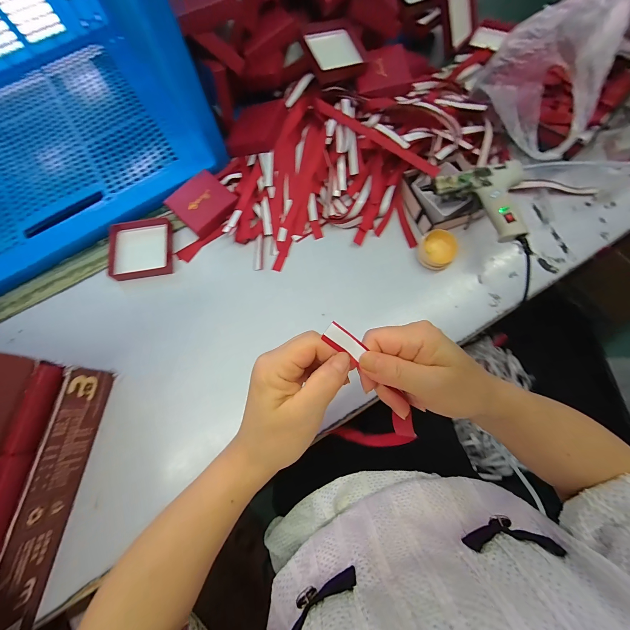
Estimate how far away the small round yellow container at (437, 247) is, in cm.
40.2
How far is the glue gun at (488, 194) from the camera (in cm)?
38.5
